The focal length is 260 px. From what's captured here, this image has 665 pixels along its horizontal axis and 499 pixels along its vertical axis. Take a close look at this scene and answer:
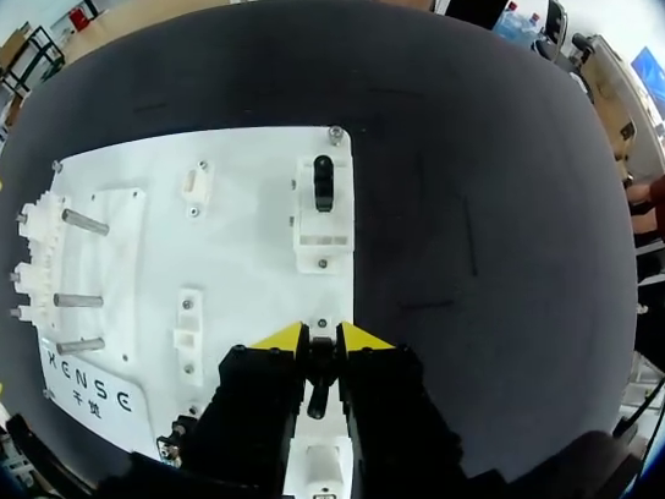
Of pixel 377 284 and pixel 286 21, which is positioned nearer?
pixel 377 284

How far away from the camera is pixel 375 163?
16.0 cm

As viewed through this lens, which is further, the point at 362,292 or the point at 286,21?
the point at 286,21

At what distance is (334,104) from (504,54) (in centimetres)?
25.9

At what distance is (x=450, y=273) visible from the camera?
15.0cm

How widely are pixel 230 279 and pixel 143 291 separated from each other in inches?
2.55

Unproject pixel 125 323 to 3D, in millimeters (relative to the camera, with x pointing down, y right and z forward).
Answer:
(51, -134, 124)

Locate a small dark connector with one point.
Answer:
(318, 382)

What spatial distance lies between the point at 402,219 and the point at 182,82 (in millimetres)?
218

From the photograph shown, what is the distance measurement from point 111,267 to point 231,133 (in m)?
0.125

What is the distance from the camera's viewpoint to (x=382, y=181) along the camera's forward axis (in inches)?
6.21

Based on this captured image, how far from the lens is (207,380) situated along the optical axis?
0.127 m

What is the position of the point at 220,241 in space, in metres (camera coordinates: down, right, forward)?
(-0.004, -0.065, 0.140)

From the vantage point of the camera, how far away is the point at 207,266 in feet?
0.453

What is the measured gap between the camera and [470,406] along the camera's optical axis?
0.135 m

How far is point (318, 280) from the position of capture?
13.9 cm

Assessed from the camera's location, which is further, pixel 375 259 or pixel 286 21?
pixel 286 21

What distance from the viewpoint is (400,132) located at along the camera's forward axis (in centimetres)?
16.5
